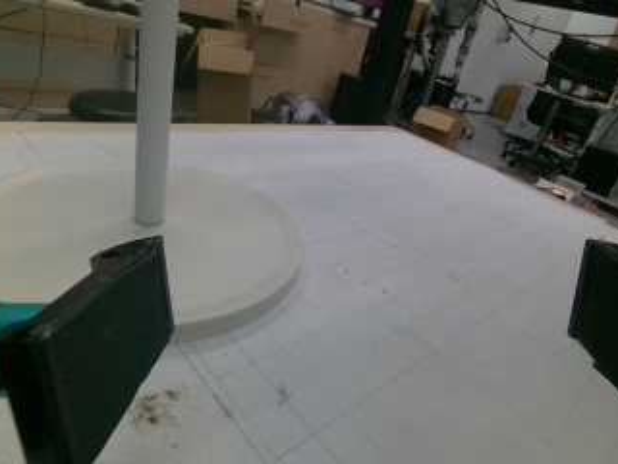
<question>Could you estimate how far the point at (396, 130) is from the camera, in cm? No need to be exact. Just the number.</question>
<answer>85</answer>
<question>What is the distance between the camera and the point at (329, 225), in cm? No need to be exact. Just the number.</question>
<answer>37</answer>
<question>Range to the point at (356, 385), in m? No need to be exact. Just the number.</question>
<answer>0.21</answer>
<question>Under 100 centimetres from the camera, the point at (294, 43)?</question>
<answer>no</answer>
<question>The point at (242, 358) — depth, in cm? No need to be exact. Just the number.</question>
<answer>21</answer>
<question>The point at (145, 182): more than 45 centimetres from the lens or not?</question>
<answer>no</answer>
